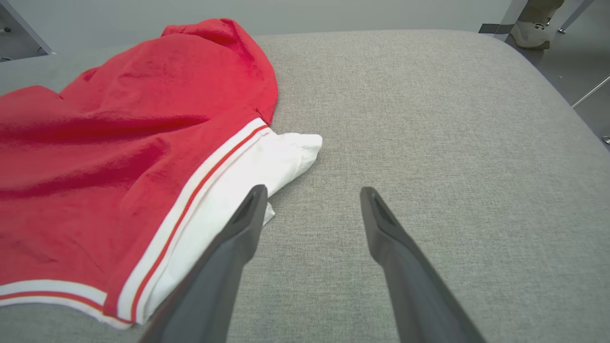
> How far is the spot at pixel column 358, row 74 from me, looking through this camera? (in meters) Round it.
0.27
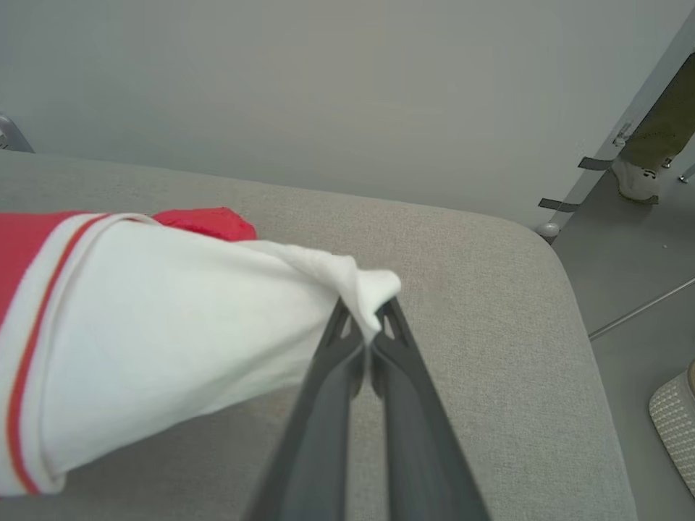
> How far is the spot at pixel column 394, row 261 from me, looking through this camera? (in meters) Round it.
0.41
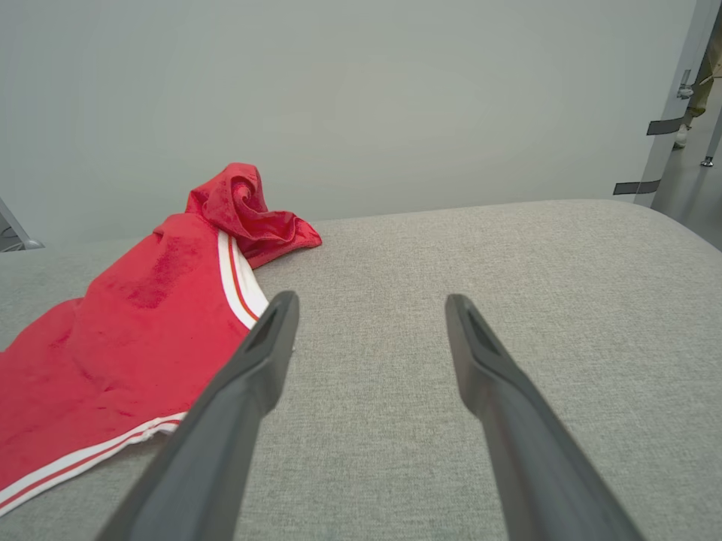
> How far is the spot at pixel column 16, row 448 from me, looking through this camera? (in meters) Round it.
0.21
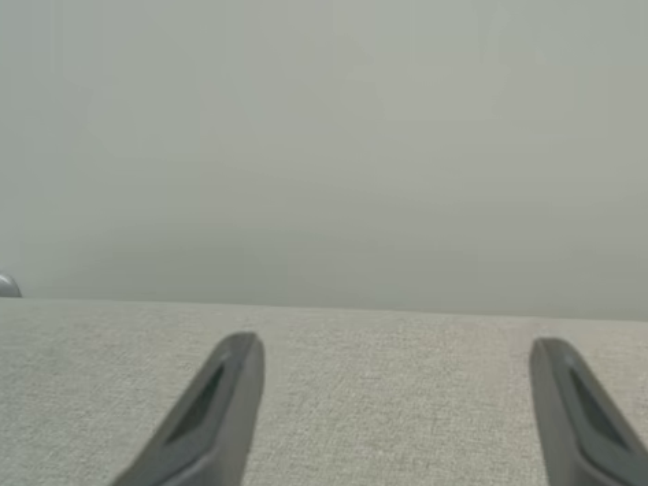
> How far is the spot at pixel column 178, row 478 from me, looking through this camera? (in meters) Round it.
0.08
